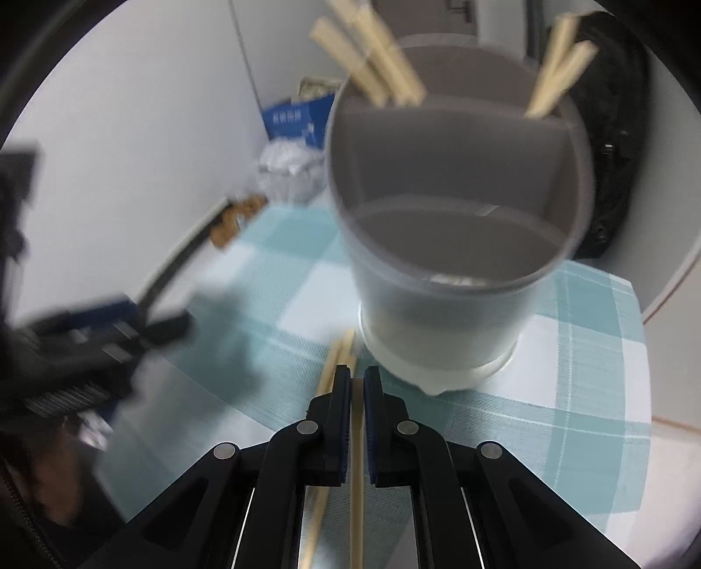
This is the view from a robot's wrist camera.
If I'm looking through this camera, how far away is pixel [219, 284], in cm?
Close to 23 cm.
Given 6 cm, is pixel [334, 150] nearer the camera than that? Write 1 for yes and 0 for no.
0
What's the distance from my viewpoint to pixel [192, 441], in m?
0.15 m.
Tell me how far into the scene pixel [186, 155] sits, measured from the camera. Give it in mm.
769 mm.
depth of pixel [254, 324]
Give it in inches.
About 8 in from the camera.
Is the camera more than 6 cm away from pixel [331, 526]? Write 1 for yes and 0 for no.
1
